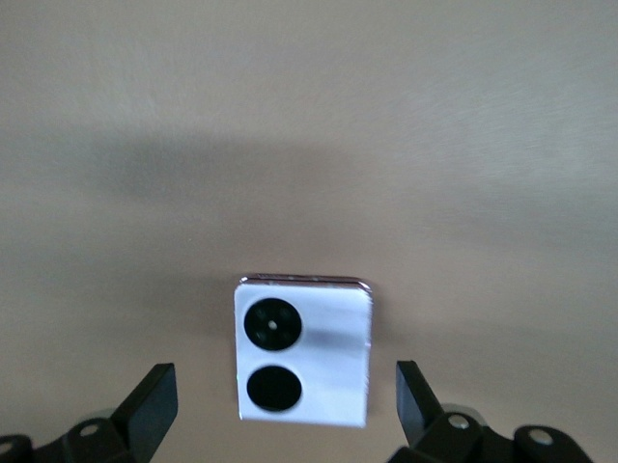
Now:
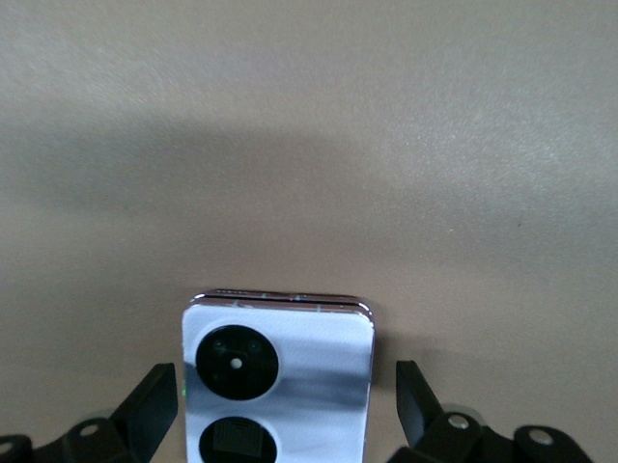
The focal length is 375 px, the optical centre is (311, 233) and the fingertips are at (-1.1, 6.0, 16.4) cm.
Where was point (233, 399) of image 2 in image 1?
[270, 352]
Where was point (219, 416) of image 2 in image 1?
[261, 364]
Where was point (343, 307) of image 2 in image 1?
[348, 284]
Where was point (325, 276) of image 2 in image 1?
[335, 261]
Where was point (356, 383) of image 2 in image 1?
[361, 340]
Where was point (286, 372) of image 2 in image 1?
[308, 332]
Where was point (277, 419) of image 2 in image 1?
[302, 367]
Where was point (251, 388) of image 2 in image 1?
[283, 343]
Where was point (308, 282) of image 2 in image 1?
[322, 266]
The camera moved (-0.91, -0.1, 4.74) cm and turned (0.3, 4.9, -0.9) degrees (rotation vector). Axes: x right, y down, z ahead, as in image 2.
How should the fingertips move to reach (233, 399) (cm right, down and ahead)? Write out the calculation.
Same point in image 1: (270, 352)
Lens distortion: small
Without the rotation = (270, 352) rotated by (-0.3, -4.9, 0.9) degrees = (235, 355)
Shift in y = 355 - 399 = -44 px
Pixels from centre = 355 - 233 = 122 px
Depth = (focal length * move down - pixels from centre * move ahead) / shift = (375 * (-0.1) - 122 * 4.74) / (-44) = (-37.5 - 578.28) / (-44) = -615.78 / (-44) = 14.0 cm
Right of the camera = (x - centre x) * depth / focal length = (233 - 311) * 14.0 / 375 = -2.9 cm
Down from the camera = (y - centre y) * depth / focal length = (399 - 233) * 14.0 / 375 = 6.2 cm
Offset = (right, down, depth) - fingertips = (-2.9, 6.2, 14.0) - (-1.1, 6.0, 16.4) = (-1.8, 0.2, -2.4) cm
Is that point where the fingertips would close? yes
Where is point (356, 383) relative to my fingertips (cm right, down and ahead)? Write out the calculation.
Same point in image 1: (361, 340)
Lens distortion: small
Without the rotation = (361, 340) rotated by (-0.3, -4.9, 0.9) degrees = (327, 342)
Shift in y = 342 - 383 = -41 px
Pixels from centre = 342 - 233 = 109 px
Depth = (focal length * move down - pixels from centre * move ahead) / shift = (375 * (-0.1) - 109 * 4.74) / (-41) = (-37.5 - 516.66) / (-41) = -554.16 / (-41) = 13.5 cm
Right of the camera = (x - centre x) * depth / focal length = (356 - 311) * 13.5 / 375 = 1.6 cm
Down from the camera = (y - centre y) * depth / focal length = (383 - 233) * 13.5 / 375 = 5.4 cm
Offset = (right, down, depth) - fingertips = (1.6, 5.4, 13.5) - (-1.1, 6.0, 16.4) = (2.7, -0.6, -2.9) cm
Is that point where the fingertips would close? maybe
